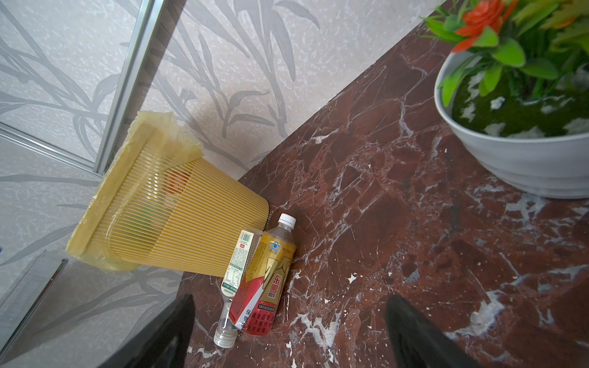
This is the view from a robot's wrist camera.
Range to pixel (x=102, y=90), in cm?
about 55.4 cm
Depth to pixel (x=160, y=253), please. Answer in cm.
about 36.0 cm
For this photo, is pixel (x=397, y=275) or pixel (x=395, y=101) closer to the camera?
pixel (x=397, y=275)
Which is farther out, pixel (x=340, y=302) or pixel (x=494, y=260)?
pixel (x=340, y=302)
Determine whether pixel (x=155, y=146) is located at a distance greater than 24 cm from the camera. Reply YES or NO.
YES
